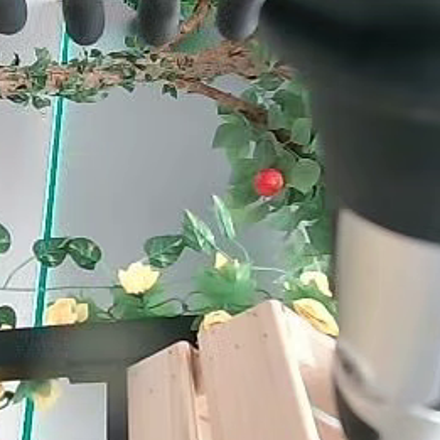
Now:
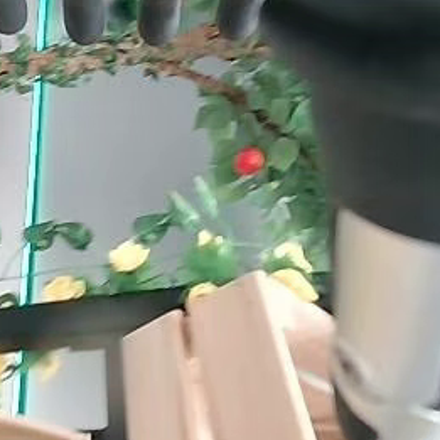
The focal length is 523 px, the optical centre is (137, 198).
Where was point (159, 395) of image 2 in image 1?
[165, 438]
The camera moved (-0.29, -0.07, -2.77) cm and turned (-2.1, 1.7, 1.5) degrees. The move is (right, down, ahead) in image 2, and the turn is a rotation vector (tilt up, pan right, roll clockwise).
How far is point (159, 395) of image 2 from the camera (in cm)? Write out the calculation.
In image 1: (165, 438)
Lens distortion: small
With the camera's turn undone = (165, 438) rotated by (2.1, -1.7, -1.5) degrees = (155, 414)
Shift in y = 414 - 395 = 19 px
Pixels from centre = 414 - 198 = 216 px
Depth = (focal length * move down - pixels from centre * move ahead) / shift = (523 * (-0.07) - 216 * (-2.77)) / 19 = (-36.61 - (-598.32)) / 19 = 561.71 / 19 = 29.6 cm
